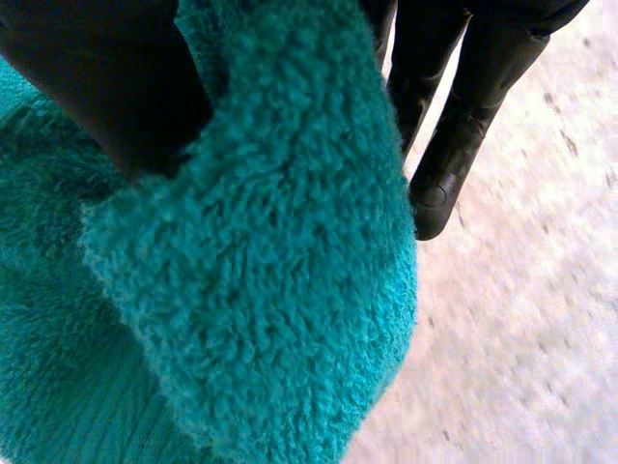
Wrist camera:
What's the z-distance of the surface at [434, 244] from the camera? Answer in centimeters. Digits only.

50.2

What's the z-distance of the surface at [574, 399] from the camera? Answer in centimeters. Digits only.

47.2

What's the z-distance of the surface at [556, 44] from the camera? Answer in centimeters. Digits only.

59.2

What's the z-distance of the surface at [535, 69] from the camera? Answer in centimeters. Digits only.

57.9

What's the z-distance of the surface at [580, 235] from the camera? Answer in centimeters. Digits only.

52.3

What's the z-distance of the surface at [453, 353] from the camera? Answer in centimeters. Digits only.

47.2

